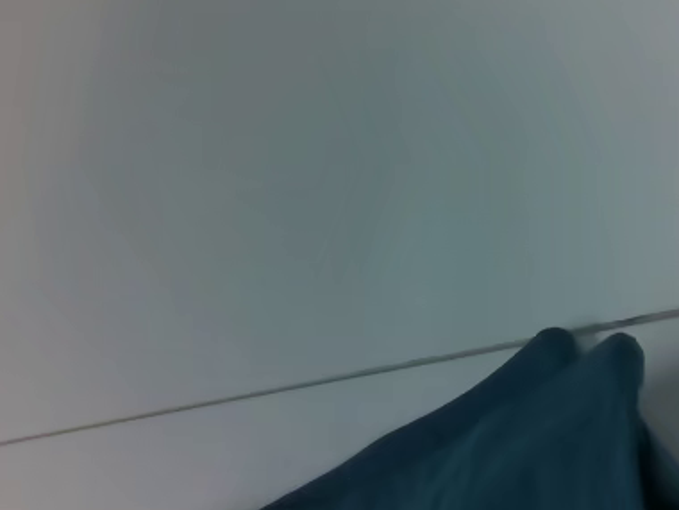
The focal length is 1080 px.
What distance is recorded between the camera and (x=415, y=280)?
542 mm

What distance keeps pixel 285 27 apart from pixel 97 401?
0.27 m

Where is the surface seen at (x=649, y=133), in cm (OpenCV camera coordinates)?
(14.2, -5.6, 48.7)

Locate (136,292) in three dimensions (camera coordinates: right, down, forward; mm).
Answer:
(-126, 24, 694)

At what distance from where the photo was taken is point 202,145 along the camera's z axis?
2.373ft

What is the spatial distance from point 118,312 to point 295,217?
145 mm

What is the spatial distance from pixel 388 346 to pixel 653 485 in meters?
0.17

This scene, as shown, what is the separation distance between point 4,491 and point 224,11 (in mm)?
354

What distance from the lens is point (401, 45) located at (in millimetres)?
634

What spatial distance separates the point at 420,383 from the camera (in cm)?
50.9

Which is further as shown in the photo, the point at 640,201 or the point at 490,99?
the point at 490,99

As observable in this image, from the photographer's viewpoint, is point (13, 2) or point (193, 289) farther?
point (13, 2)

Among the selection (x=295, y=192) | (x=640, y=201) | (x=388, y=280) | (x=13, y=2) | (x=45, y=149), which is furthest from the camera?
(x=13, y=2)

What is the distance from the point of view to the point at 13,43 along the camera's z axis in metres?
0.99

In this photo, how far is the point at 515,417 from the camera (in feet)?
1.48

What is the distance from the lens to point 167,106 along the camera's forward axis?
30.52 inches

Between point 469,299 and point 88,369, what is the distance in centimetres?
28.4

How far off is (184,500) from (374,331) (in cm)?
13.7

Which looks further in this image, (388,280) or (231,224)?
(231,224)

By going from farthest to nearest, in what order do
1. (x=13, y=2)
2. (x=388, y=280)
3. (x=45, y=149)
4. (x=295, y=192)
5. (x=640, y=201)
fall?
(x=13, y=2), (x=45, y=149), (x=295, y=192), (x=388, y=280), (x=640, y=201)

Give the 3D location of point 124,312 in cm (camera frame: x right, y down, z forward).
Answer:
(-13.4, 3.6, 69.4)

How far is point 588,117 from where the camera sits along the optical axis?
1.689 ft

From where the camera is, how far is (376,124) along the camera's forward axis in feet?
2.03
